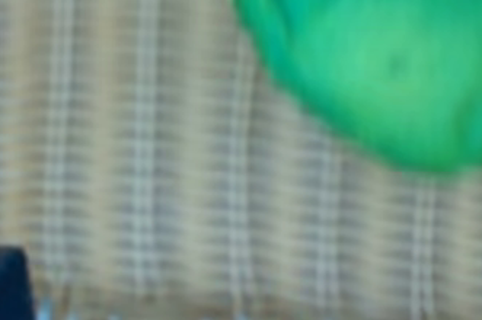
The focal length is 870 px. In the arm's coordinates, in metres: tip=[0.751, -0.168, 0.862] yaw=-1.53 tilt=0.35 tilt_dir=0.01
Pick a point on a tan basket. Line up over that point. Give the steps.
Tan basket: pixel (57, 90)
Spot straight below the gripper: (318, 151)
Offset right in the picture ≈ -0.073 m
Offset up in the picture ≈ 0.017 m
Picture right, in the arm's axes = (cos(yaw), sin(yaw)) = (cos(-1.53), sin(-1.53)) = (0.041, -0.999)
Picture up, in the arm's axes = (-sin(yaw), cos(yaw)) = (0.999, 0.041)
Move = offset right * picture right + offset up * picture up = -0.073 * (0.041, -0.999) + 0.017 * (0.999, 0.041) = (0.014, 0.074) m
New position = tip + move = (0.751, -0.168) + (0.014, 0.074) = (0.765, -0.094) m
Length of the move = sqrt(0.014^2 + 0.074^2) = 0.075 m
Lined up already (within 0.02 m)? 0.075 >= 0.02, so no
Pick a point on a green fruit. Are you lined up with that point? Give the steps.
Green fruit: pixel (407, 19)
Spot straight below the gripper: (318, 151)
Offset right in the picture ≈ 0.015 m
Offset up in the picture ≈ 0.036 m
Picture right, in the arm's axes = (cos(yaw), sin(yaw)) = (cos(-1.53), sin(-1.53)) = (0.041, -0.999)
Picture up, in the arm's axes = (-sin(yaw), cos(yaw)) = (0.999, 0.041)
Move = offset right * picture right + offset up * picture up = 0.015 * (0.041, -0.999) + 0.036 * (0.999, 0.041) = (0.037, -0.014) m
New position = tip + move = (0.751, -0.168) + (0.037, -0.014) = (0.788, -0.182) m
Length of the move = sqrt(0.037^2 + (-0.014)^2) = 0.040 m
Lined up (within 0.02 m)? 0.040 >= 0.02, so no
